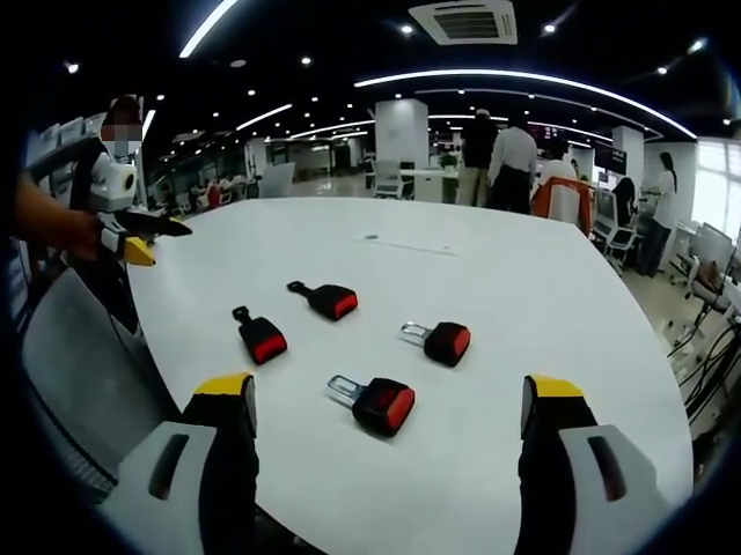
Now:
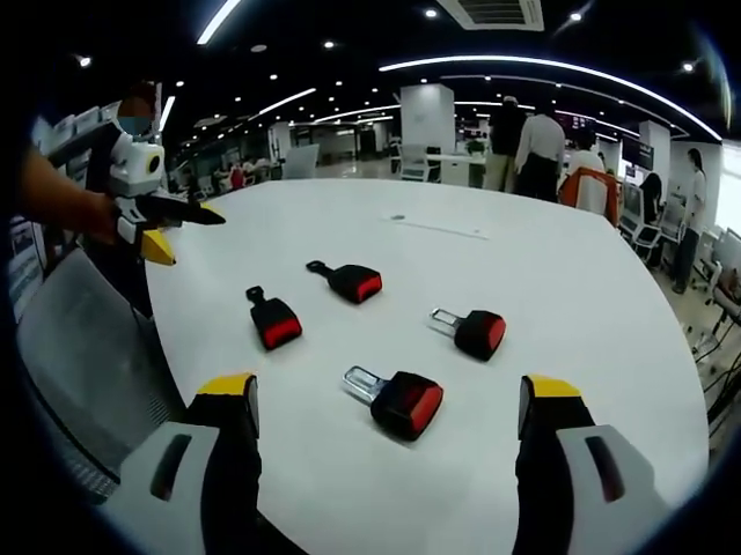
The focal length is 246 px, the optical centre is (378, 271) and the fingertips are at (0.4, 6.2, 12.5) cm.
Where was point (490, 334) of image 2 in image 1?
[455, 343]
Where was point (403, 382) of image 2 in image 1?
[379, 386]
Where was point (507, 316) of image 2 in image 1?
[474, 326]
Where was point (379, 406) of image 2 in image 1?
[359, 408]
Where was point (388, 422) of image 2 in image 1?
[368, 421]
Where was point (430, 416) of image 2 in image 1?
[404, 415]
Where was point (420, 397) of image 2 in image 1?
[395, 398]
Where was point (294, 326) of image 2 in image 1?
[280, 342]
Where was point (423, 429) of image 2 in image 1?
[399, 426]
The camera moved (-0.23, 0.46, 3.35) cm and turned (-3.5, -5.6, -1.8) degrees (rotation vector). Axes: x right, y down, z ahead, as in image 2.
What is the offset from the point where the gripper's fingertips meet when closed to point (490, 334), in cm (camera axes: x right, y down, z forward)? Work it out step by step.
Match in image 1: (455, 343)
Lens distortion: too large to triangulate
Depth ~ 23.2 cm
Right of the camera ~ 11.7 cm
Down from the camera ~ 6.6 cm
From the fingertips = (right, down, depth) - fingertips = (11.7, 6.6, 23.2) - (0.4, 6.2, 12.5) = (11.3, 0.4, 10.7) cm
If I closed now, would that point be between the fingertips? no
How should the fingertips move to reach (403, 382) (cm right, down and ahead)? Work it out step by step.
Match in image 1: (379, 386)
Lens distortion: too large to triangulate
Depth ~ 18.9 cm
Right of the camera ~ 2.1 cm
Down from the camera ~ 9.2 cm
From the fingertips = (right, down, depth) - fingertips = (2.1, 9.2, 18.9) - (0.4, 6.2, 12.5) = (1.7, 3.0, 6.4) cm
If I closed now, would that point be between the fingertips? no
